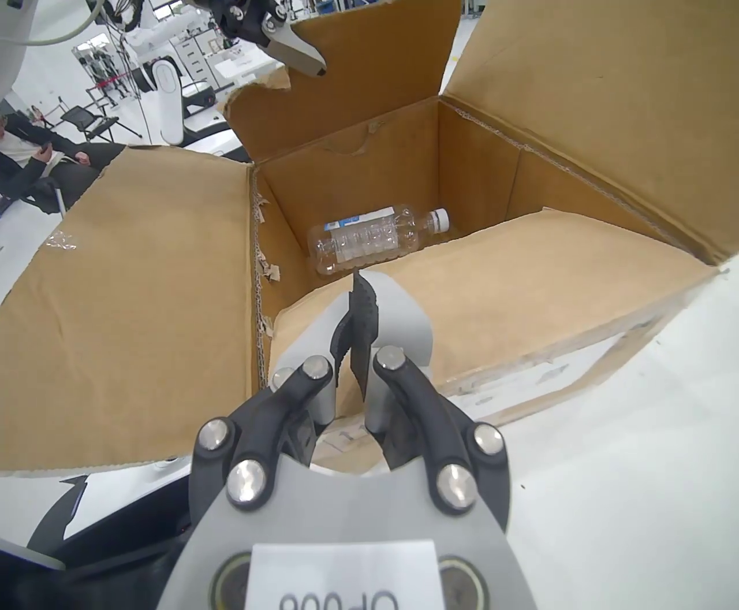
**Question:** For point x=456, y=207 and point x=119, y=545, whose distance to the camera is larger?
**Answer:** Point x=119, y=545.

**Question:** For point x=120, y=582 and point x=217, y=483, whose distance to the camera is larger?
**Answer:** Point x=120, y=582.

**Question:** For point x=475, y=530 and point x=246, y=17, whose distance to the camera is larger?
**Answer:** Point x=246, y=17.

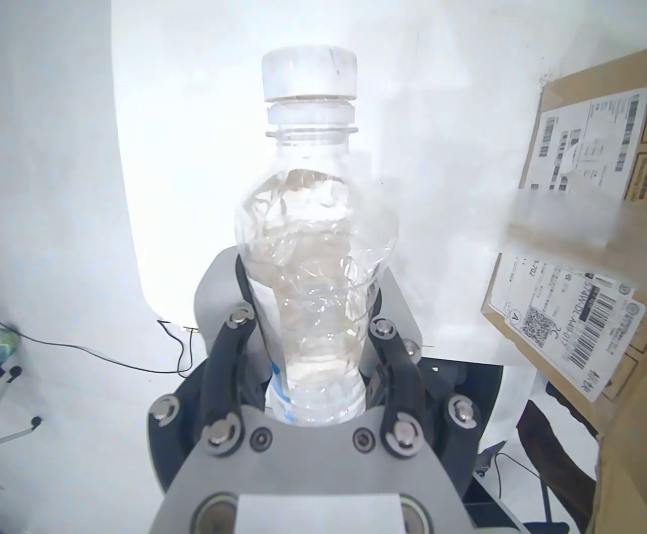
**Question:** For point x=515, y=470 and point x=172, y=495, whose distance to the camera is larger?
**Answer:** Point x=515, y=470.

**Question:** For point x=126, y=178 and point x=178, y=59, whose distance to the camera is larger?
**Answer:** Point x=126, y=178.

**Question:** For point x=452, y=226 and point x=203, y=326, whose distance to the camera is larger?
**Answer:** Point x=452, y=226.

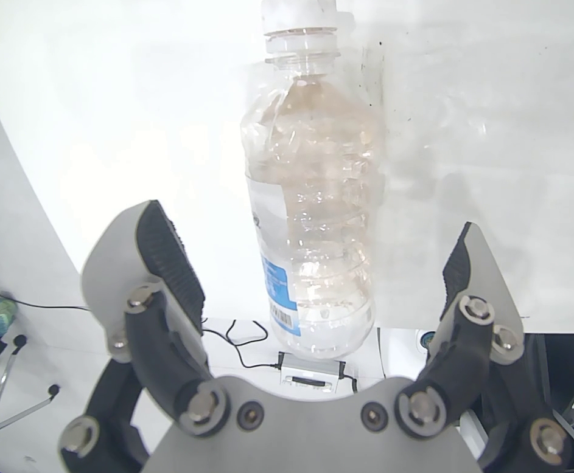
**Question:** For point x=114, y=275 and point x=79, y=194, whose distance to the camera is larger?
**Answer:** Point x=79, y=194.

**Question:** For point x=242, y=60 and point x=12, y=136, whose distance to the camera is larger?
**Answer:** Point x=12, y=136.

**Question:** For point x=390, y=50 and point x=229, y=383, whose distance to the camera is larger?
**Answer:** Point x=390, y=50.

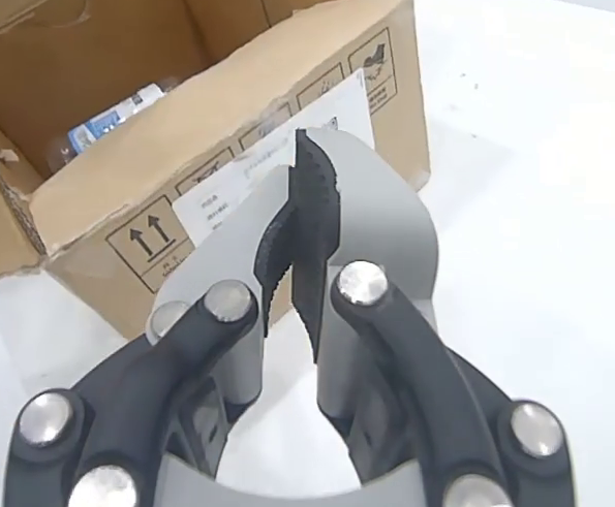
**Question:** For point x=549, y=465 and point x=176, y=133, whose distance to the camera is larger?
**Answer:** Point x=176, y=133.

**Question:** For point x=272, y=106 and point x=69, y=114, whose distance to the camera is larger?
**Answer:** Point x=69, y=114.

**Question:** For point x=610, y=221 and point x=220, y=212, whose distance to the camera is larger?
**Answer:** Point x=610, y=221.

